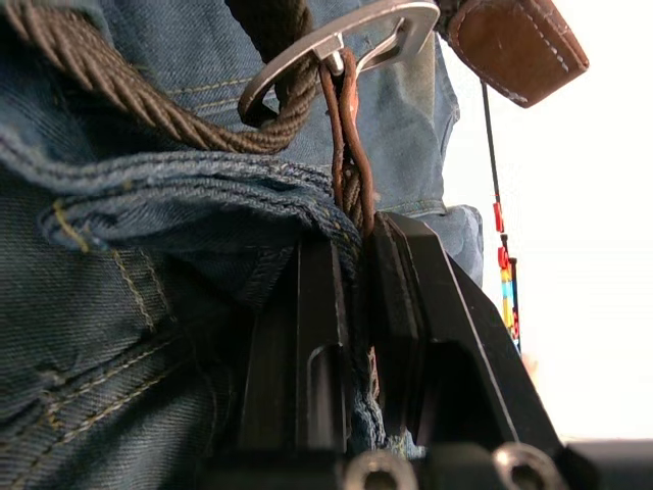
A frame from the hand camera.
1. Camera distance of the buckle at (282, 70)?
Depth: 81 mm.
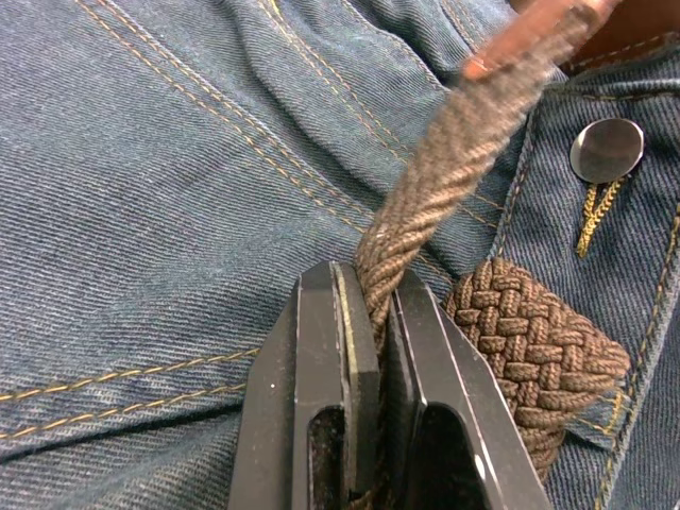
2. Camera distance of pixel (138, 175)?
Depth: 102 mm.
